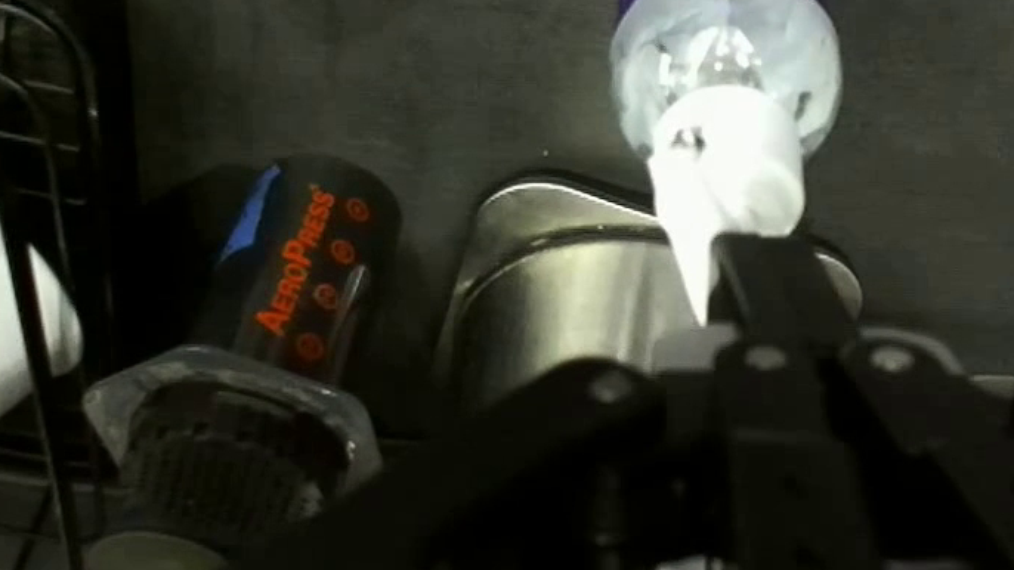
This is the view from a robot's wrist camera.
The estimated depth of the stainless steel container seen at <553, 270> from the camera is 43.0cm.
